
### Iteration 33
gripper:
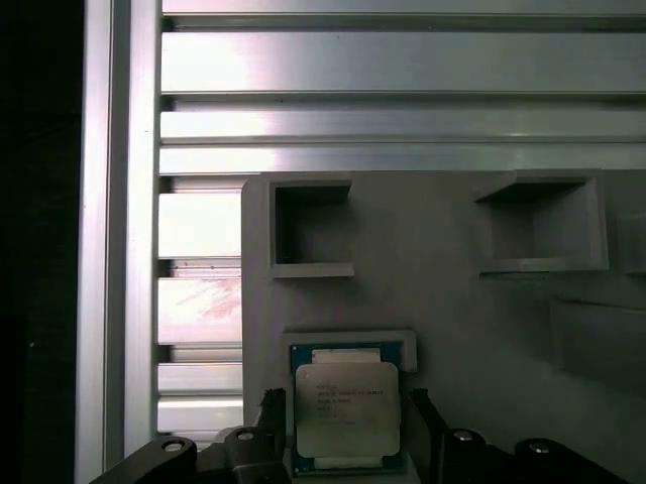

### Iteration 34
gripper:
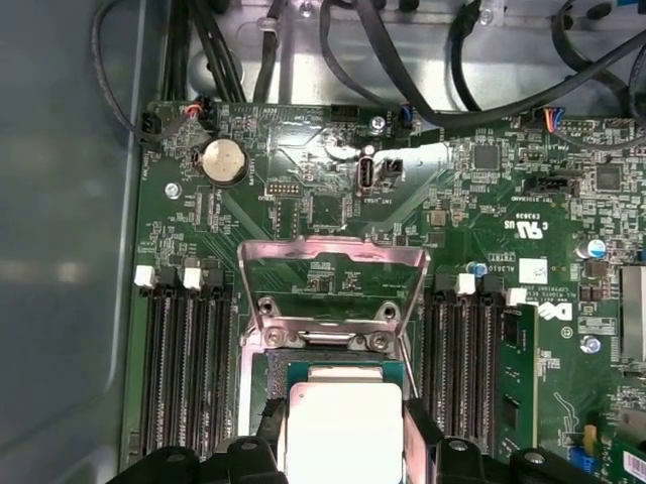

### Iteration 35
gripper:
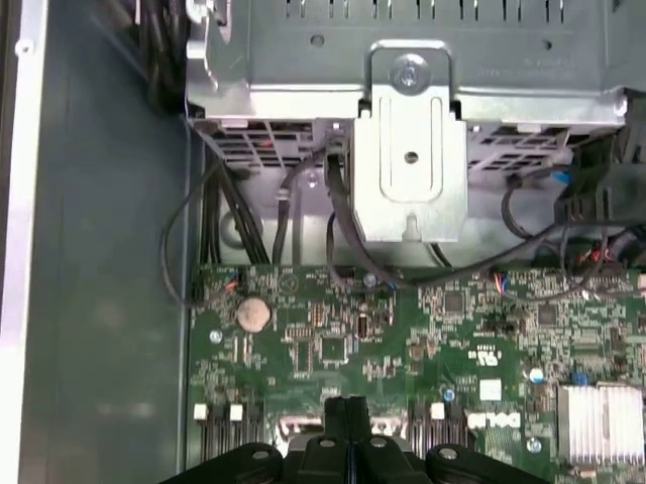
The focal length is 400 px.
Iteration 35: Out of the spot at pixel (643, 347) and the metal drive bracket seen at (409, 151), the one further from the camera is the spot at pixel (643, 347).
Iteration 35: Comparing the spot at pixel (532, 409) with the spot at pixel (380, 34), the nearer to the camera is the spot at pixel (380, 34).
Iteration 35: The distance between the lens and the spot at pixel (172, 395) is 9 inches.
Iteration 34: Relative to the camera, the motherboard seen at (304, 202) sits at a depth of 7 inches.
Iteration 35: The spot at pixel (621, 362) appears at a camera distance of 10 inches.
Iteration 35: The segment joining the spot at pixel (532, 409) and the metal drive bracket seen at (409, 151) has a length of 7 inches.
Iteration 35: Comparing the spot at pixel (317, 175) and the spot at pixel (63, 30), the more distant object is the spot at pixel (317, 175).
